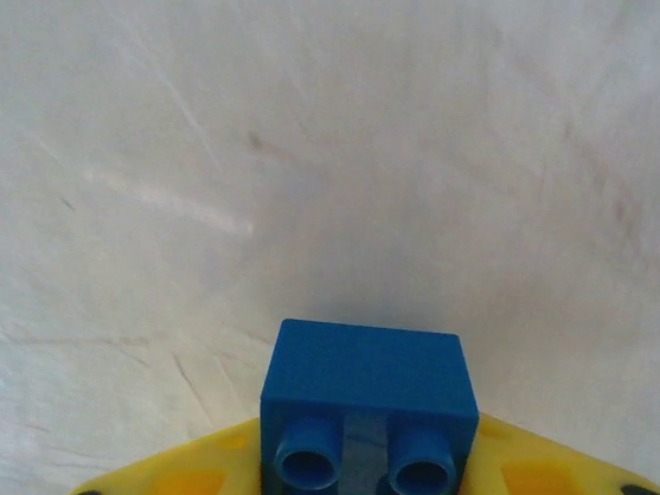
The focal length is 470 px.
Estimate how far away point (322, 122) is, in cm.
7.7
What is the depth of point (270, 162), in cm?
8.1
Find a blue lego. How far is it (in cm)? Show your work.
Pixel: (369, 410)
Edges: (261, 432), (474, 432)
Apparent span = 474 − 261 = 213 px
Actual span ≈ 3.2 cm
Depth = focal length × actual span ÷ apparent span = 470 × 3.2 ÷ 213 = 7.1 cm
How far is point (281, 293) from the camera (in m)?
0.09
